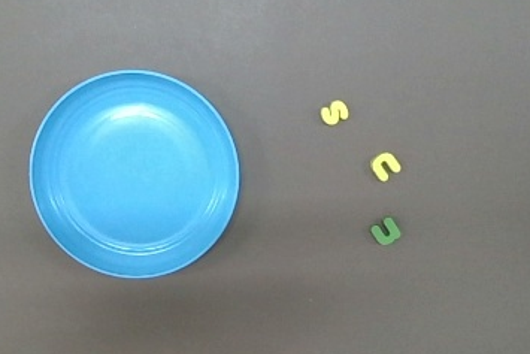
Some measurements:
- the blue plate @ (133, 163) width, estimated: 19.6 cm
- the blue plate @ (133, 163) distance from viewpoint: 56.2 cm
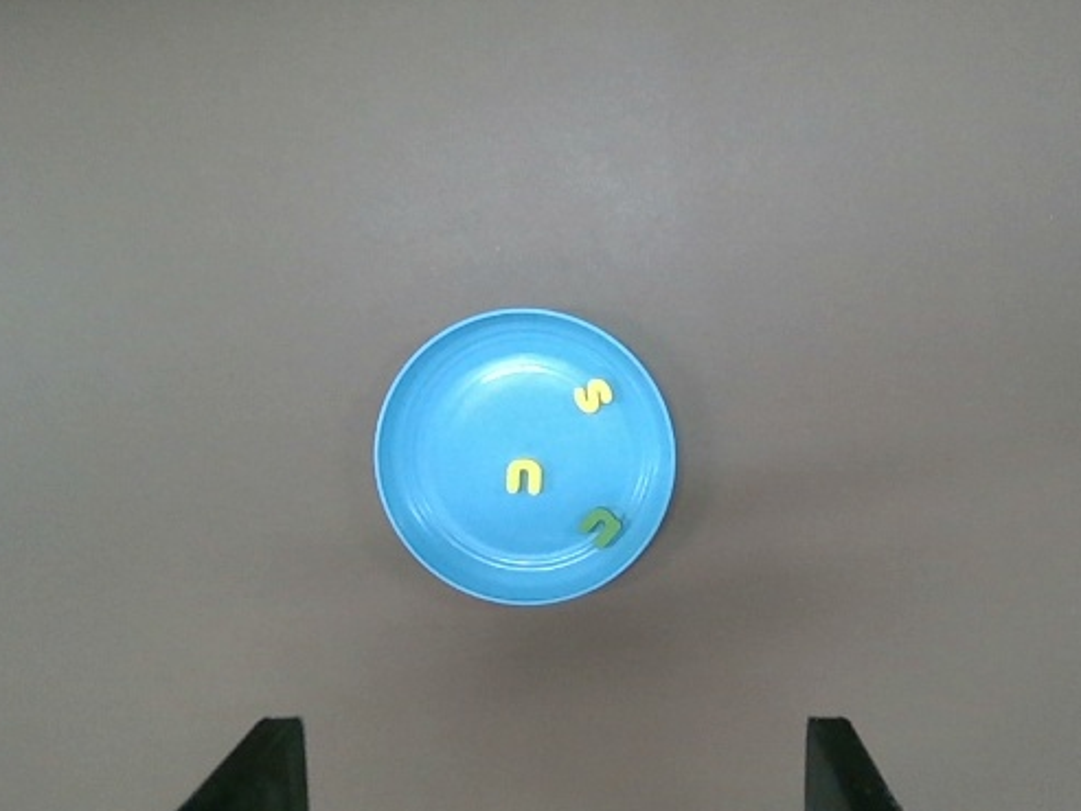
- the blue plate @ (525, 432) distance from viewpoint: 57.7 cm
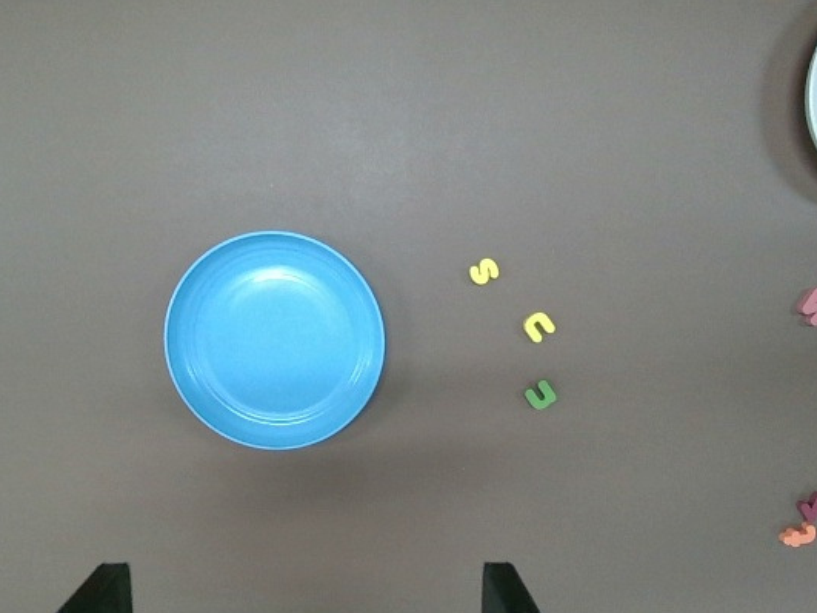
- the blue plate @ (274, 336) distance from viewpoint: 55.2 cm
